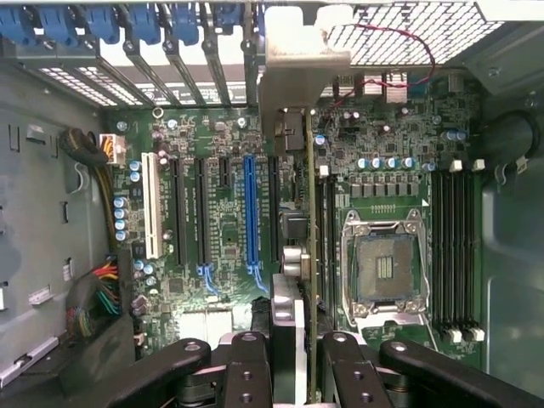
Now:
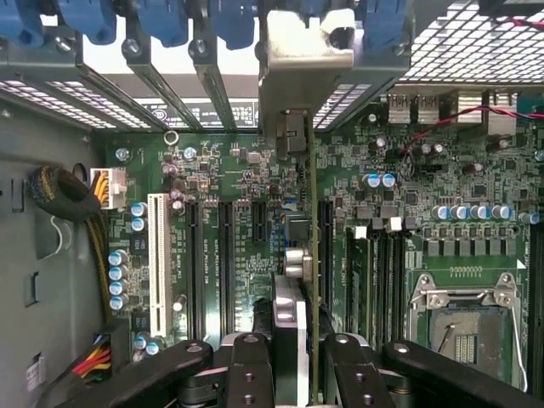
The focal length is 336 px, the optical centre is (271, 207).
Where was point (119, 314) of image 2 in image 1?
[123, 246]
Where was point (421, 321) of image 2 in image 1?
[350, 247]
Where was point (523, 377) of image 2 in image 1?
[426, 286]
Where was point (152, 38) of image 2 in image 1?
[141, 40]
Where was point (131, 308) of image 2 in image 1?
[131, 241]
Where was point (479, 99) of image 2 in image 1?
[380, 77]
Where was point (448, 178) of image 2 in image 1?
[367, 139]
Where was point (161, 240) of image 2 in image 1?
[153, 187]
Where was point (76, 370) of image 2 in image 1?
[94, 272]
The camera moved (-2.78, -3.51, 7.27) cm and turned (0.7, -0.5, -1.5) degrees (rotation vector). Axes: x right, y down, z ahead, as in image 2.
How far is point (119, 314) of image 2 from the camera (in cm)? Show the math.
In image 1: (123, 246)
Lens distortion: small
With the camera's turn undone = (123, 246) rotated by (-0.7, 0.5, 1.5) degrees = (125, 246)
Parallax in y = 246 - 314 = -68 px
Pixels from centre = 246 - 207 = 39 px
Depth = (focal length · move down - pixels from centre · move ahead) / parallax = (336 · (-3.51) - 39 · 7.27) / (-68) = (-1179.36 - 283.53) / (-68) = -1462.89 / (-68) = 21.5 cm
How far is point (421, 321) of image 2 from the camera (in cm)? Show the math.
In image 1: (350, 247)
Lens distortion: small
With the camera's turn undone = (350, 247) rotated by (-0.7, 0.5, 1.5) degrees = (352, 253)
Parallax in x = 352 - 421 = -69 px
Pixels from centre = 352 - 271 = 81 px
Depth = (focal length · move right - pixels from centre · move ahead) / parallax = (336 · (-2.78) - 81 · 7.27) / (-69) = (-934.08 - 588.87) / (-69) = -1522.95 / (-69) = 22.1 cm
